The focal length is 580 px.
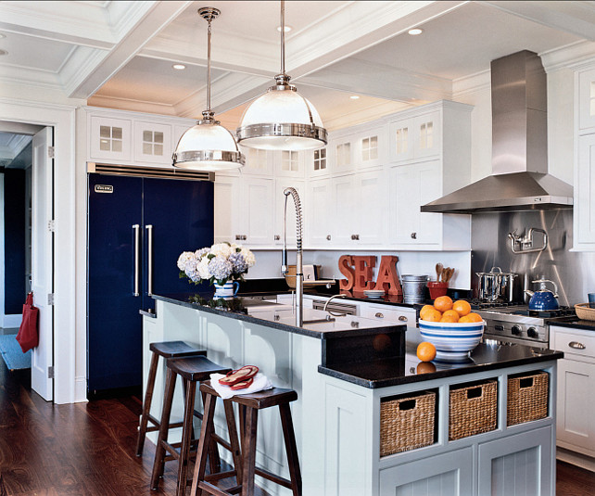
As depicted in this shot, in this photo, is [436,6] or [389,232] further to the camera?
[389,232]

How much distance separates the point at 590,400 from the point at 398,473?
1925 mm

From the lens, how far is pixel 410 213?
5.08 m

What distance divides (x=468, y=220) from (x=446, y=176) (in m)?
0.46

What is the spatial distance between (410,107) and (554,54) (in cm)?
147

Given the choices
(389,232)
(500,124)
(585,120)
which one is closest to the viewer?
(585,120)

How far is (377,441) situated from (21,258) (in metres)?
8.90

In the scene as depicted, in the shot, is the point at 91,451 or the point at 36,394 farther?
the point at 36,394

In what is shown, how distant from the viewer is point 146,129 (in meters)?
5.37

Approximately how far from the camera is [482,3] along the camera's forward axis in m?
2.69

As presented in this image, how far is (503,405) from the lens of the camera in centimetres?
249

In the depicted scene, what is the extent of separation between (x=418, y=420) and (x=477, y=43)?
115 inches

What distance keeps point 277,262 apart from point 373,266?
1.21 metres

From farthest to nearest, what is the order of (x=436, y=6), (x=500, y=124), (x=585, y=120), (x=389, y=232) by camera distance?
(x=389, y=232) → (x=500, y=124) → (x=585, y=120) → (x=436, y=6)

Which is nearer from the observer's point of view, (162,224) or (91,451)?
(91,451)

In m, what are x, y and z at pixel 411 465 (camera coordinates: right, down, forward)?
(0.44, 0.84, 2.24)

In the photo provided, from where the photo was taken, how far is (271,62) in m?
4.07

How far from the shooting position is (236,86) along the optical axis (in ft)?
15.4

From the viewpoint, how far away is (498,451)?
2475 millimetres

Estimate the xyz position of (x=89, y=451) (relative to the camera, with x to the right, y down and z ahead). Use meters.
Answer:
(-1.38, 1.35, 3.85)

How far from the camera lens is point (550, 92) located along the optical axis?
4.38 metres

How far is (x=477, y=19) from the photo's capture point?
144 inches

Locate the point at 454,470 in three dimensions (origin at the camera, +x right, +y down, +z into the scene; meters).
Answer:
(0.64, 0.90, 2.35)
